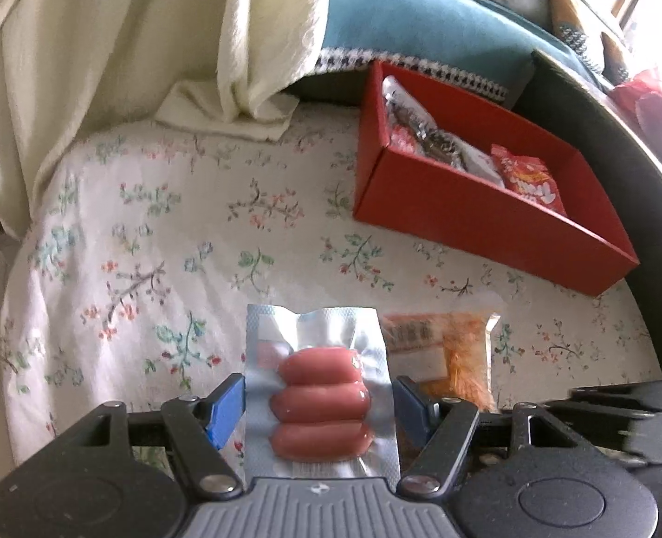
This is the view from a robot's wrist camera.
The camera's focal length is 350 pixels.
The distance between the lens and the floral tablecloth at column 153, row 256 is 8 in.
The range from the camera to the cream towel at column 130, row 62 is 9 in.
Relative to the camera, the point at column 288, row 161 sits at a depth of 11 in.
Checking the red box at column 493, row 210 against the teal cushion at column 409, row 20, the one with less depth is the red box.
